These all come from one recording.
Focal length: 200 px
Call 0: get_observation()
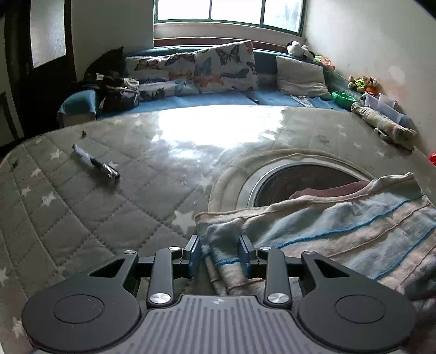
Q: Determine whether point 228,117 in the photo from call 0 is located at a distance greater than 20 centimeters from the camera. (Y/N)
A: Y.
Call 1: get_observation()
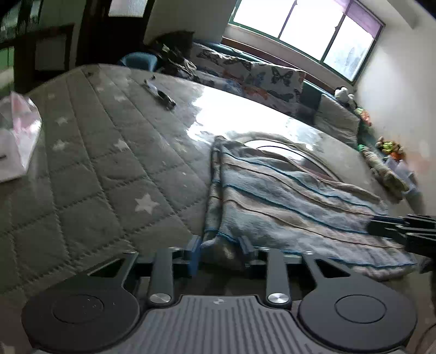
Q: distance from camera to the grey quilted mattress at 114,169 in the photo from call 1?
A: It's about 20.5 centimeters away.
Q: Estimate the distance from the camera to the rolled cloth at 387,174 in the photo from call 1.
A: Its depth is about 48.9 centimeters.
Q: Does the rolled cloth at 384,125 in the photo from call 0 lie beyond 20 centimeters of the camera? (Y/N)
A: Y.
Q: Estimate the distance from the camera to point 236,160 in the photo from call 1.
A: It's about 25.9 centimeters away.
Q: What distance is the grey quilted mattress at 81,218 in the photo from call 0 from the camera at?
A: Estimated at 18.4 centimeters.
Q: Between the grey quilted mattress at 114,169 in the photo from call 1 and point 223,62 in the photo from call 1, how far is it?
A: 176.6 centimeters or so.
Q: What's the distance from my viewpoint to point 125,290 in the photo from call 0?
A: It's roughly 6.0 centimeters from the lens.
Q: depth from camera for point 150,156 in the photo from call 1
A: I'd estimate 23.9 centimeters.
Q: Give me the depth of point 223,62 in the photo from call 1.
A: Estimated at 155.8 centimeters.
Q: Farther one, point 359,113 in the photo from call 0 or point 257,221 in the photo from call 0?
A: Probably point 359,113 in the photo from call 0.
